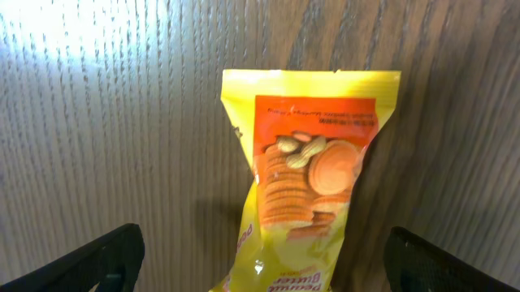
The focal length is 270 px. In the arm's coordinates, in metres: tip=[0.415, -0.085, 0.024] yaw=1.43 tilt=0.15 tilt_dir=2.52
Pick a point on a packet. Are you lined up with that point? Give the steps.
Packet: at (309, 117)
Where the gripper would land: (258, 238)
Gap right in the picture ≈ 0.018 m
Gap up in the picture ≈ 0.042 m
Picture right, in the arm's axes = (cos(yaw), sin(yaw)) = (cos(1.43), sin(1.43)) = (0.140, 0.990)
Picture up, in the arm's axes = (-sin(yaw), cos(yaw)) = (-0.990, 0.140)
Move = gap right · picture right + gap up · picture up = 0.018 · (0.140, 0.990) + 0.042 · (-0.990, 0.140) = (-0.039, 0.024) m
Goal = tip + move = (0.415, -0.085) + (-0.039, 0.024) = (0.376, -0.061) m
Distance to move = √((-0.039)² + 0.024²) = 0.046 m
Lined up (within 0.02 m)? 0.046 ≥ 0.02, so no
